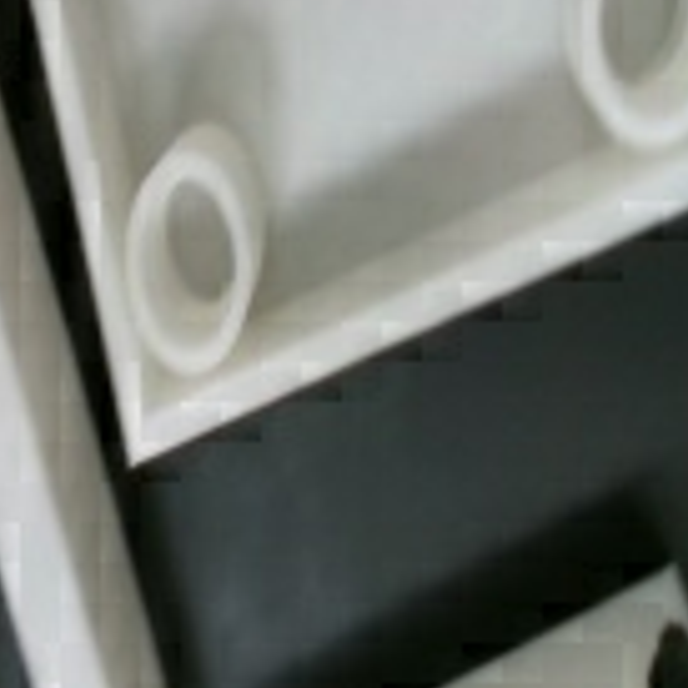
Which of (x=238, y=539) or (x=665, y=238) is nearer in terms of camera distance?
(x=665, y=238)

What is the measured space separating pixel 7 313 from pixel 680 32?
0.570 feet

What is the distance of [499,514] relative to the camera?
0.233 m

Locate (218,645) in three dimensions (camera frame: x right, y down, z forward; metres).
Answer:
(-0.039, 0.053, 0.247)

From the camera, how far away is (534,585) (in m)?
0.237

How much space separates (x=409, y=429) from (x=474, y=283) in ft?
0.134

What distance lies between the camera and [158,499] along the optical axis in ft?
0.786

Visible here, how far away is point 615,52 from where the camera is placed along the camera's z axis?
205 mm

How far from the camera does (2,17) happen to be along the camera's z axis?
0.215 meters

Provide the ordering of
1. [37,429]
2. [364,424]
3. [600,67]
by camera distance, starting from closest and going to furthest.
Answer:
[600,67] < [37,429] < [364,424]

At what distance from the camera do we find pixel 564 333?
223mm

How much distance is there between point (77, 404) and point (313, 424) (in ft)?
0.224

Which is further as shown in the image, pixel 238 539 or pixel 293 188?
pixel 238 539

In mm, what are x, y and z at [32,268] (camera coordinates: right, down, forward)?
(-87, -12, 216)

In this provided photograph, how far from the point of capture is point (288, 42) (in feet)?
0.698

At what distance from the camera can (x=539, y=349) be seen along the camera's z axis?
0.734ft

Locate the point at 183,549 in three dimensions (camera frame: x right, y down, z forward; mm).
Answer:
(-49, 36, 242)

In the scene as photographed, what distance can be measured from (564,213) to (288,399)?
0.266 feet

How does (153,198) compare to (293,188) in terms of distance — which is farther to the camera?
(293,188)

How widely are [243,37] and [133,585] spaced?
10.0 cm

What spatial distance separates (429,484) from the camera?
0.764 ft

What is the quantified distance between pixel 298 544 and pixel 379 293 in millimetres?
56

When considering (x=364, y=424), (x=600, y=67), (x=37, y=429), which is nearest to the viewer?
(x=600, y=67)
